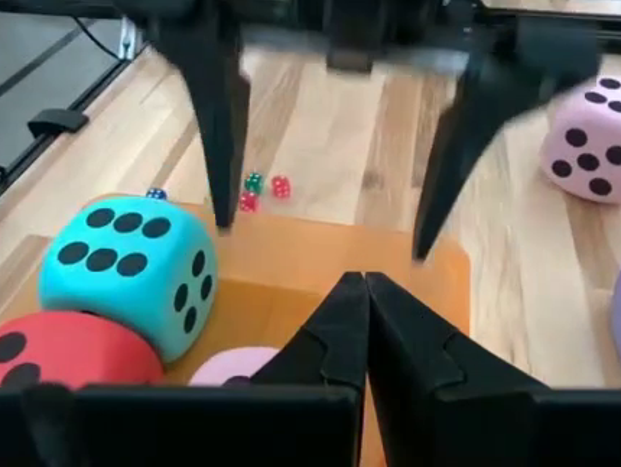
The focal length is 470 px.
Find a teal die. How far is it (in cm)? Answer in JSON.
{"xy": [127, 271], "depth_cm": 25.9}
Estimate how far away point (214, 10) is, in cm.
18.0
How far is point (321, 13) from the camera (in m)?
0.173
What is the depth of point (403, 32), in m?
0.183
